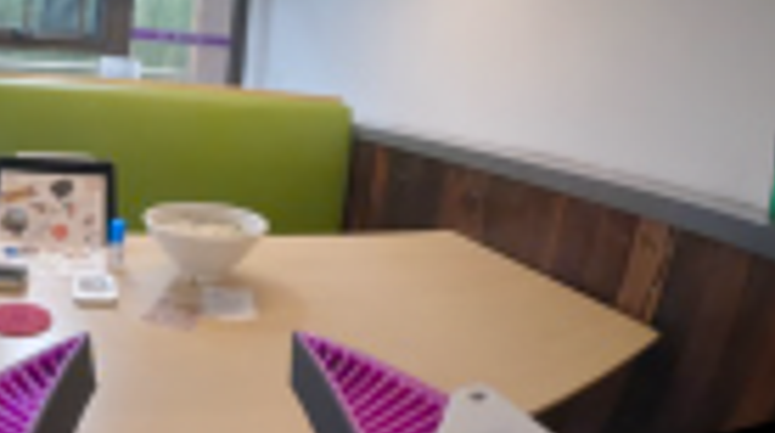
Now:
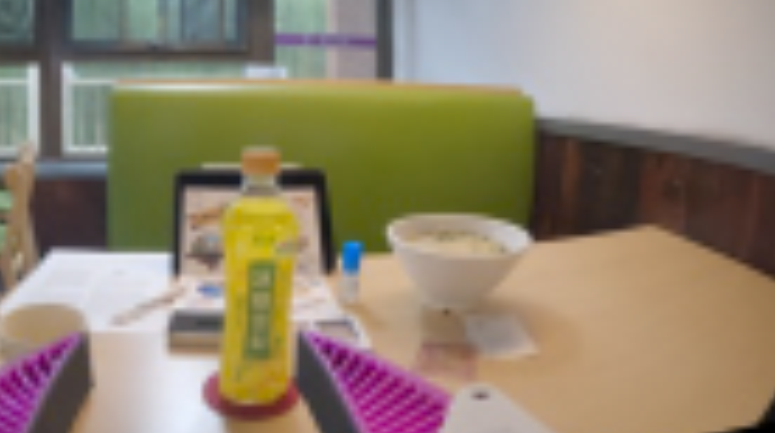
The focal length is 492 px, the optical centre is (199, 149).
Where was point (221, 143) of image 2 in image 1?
[54, 132]
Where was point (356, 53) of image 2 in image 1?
[212, 51]
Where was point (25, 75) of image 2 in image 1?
out of view
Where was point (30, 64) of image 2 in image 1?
out of view
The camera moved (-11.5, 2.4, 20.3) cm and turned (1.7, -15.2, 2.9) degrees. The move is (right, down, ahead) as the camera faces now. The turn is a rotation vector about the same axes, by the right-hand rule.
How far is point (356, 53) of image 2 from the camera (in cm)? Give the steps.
Same point in image 1: (212, 51)
Lens distortion: too large to triangulate
Depth by eye: about 325.5 cm
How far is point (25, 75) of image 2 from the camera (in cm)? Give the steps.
Same point in image 1: out of view, so can't triangulate
Depth by eye: about 307.8 cm
